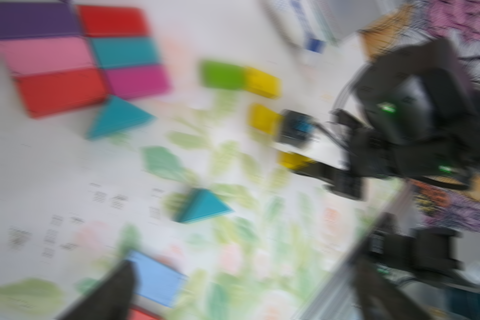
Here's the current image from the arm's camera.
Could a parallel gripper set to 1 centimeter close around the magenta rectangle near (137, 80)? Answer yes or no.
no

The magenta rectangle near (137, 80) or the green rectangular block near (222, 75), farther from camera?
the green rectangular block

